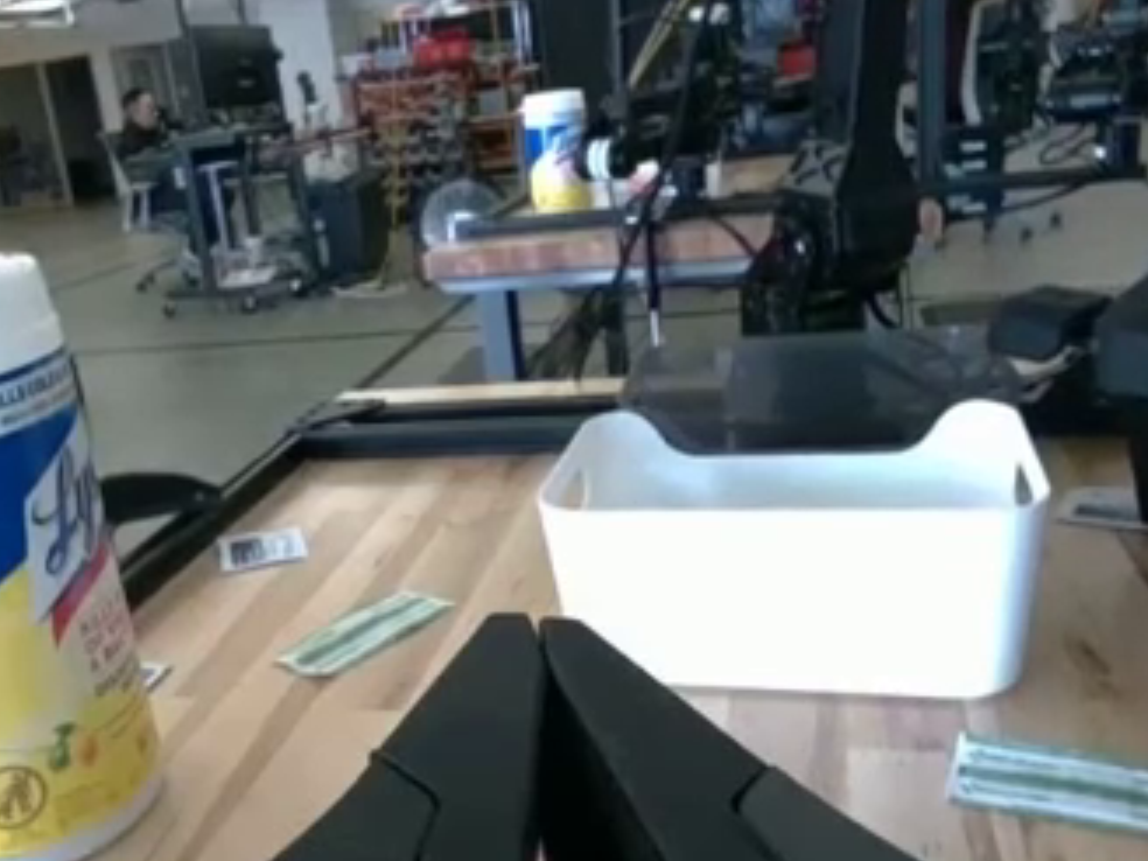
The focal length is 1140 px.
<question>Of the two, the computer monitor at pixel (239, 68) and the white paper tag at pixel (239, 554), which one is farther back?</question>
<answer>Probably the computer monitor.</answer>
